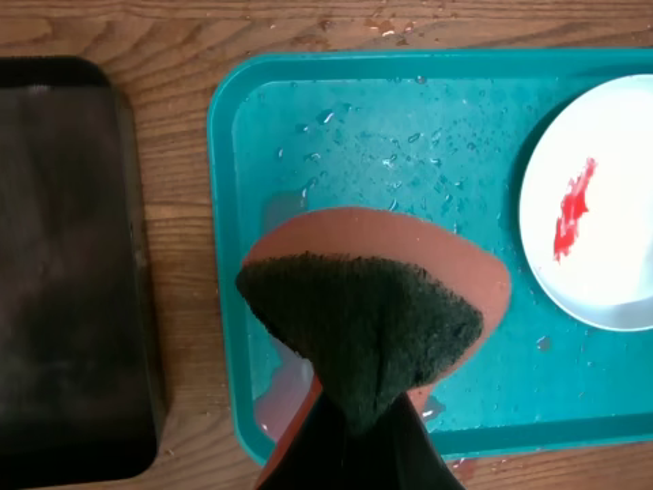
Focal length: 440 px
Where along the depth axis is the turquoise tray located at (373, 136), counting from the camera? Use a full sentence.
The estimated depth of the turquoise tray located at (373, 136) from the camera is 31.4 cm.

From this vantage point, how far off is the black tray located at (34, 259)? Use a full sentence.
From the viewpoint of this photo, the black tray located at (34, 259) is 32.0 cm away.

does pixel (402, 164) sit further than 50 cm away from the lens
no

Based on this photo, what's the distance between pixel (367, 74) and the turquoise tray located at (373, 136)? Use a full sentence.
A string stretched from pixel (367, 74) to the turquoise tray located at (373, 136) would measure 4.3 cm.

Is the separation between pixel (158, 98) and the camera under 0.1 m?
no

